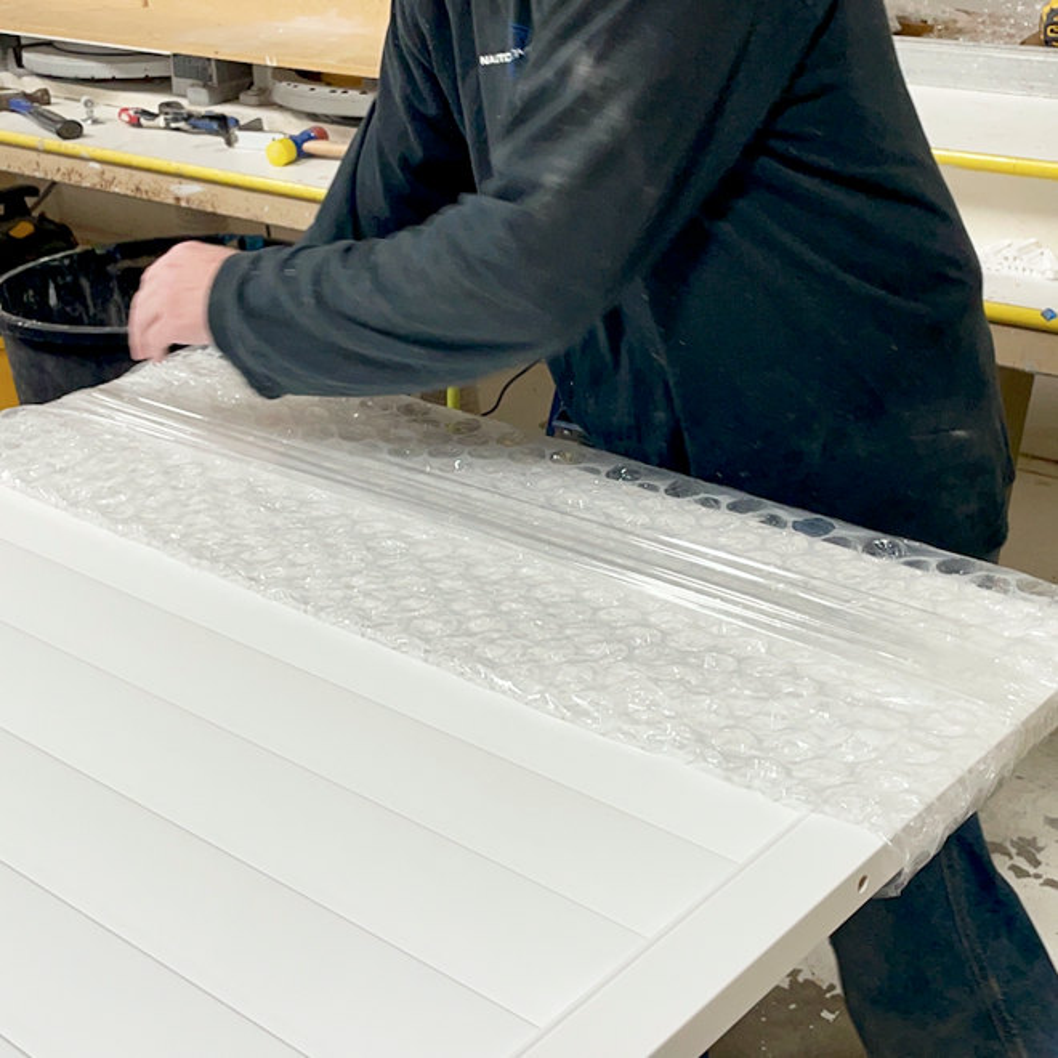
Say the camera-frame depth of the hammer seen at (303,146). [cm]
298.0 cm
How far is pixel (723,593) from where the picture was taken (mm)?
1919 mm
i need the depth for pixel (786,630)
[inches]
73.8 in
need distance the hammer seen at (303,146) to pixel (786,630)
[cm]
146.5 cm
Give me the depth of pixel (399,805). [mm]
1721 mm
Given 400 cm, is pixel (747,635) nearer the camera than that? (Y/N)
Y
